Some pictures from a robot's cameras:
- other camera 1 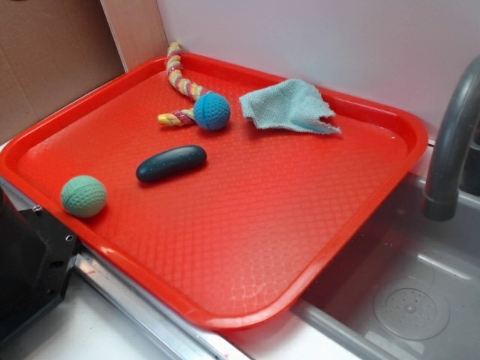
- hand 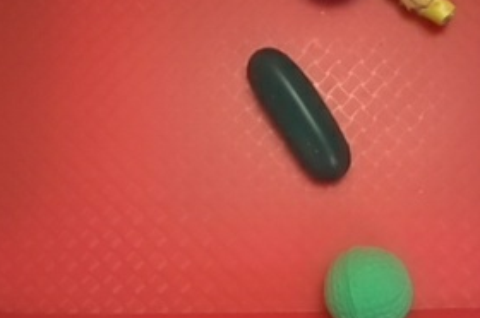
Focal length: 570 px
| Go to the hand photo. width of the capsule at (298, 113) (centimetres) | 2.5 |
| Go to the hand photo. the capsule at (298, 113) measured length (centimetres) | 7.2 |
